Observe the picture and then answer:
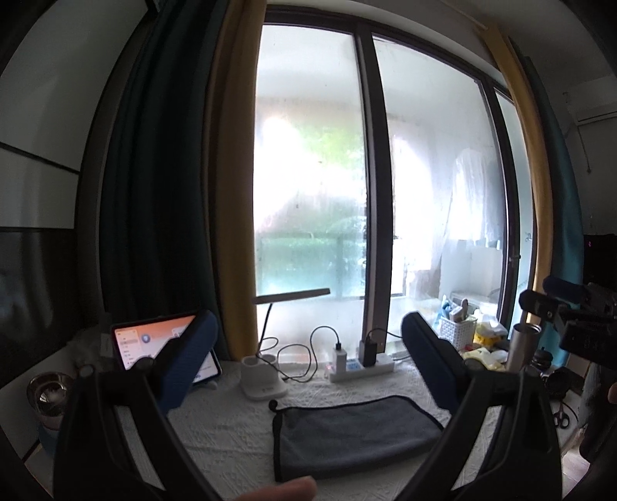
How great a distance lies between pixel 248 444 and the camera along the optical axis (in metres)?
0.300

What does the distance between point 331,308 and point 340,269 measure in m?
0.136

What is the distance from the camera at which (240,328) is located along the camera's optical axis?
0.580 meters

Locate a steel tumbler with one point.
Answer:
[521,347]

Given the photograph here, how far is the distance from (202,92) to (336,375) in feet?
2.562

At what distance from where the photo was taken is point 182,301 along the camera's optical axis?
0.542 m

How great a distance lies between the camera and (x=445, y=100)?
2.614ft

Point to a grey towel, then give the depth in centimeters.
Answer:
[355,436], 32.5 centimeters

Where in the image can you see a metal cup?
(46,397)

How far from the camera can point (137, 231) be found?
1.624ft

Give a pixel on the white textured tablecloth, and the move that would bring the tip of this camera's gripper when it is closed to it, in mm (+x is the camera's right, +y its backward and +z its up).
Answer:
[231, 428], offset (-142, -208, -305)

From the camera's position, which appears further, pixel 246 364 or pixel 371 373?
pixel 371 373

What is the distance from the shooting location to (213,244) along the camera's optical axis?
54.0 cm

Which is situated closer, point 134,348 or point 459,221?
point 134,348

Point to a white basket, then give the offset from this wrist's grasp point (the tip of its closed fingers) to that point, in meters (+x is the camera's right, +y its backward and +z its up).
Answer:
[459,331], offset (0.457, -0.437, -0.210)

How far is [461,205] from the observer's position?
0.841 meters

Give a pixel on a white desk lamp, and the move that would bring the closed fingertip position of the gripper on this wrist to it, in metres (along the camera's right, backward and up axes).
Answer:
[266,377], offset (-0.095, -0.368, -0.270)

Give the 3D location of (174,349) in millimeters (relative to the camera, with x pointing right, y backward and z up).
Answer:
(-51, -76, -39)

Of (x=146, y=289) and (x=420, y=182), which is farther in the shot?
(x=420, y=182)

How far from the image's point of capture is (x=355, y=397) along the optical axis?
0.463m

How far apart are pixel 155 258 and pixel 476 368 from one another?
63.9 cm

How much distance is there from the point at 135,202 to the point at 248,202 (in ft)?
1.011

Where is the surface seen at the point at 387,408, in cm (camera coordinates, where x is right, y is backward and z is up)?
(17.3, -39.8, -33.9)
